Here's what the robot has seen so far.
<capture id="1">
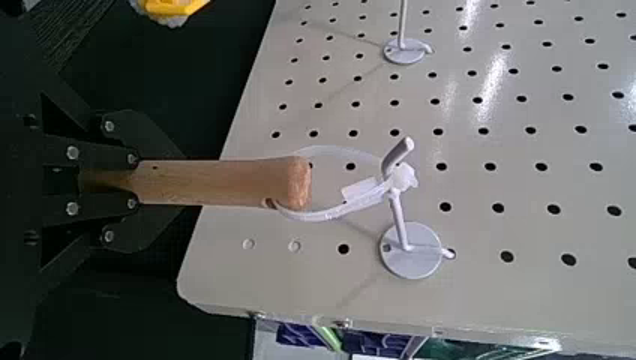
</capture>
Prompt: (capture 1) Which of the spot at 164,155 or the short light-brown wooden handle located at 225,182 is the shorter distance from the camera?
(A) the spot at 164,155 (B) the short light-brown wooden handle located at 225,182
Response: B

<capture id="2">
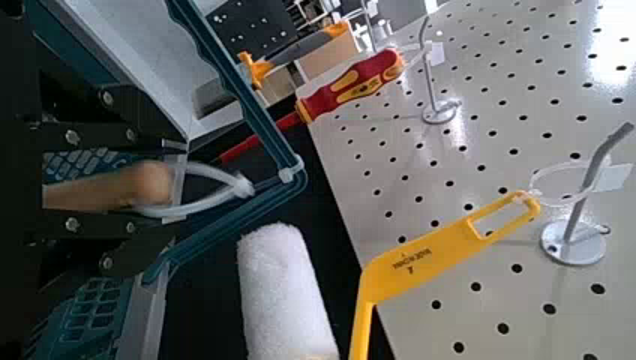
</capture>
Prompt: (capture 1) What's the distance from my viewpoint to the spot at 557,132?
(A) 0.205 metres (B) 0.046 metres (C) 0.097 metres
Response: A

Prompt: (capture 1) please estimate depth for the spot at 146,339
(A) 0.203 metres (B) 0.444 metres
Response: A

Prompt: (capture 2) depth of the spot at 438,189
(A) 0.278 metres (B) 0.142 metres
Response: A

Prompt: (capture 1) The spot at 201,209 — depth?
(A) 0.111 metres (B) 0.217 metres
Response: B

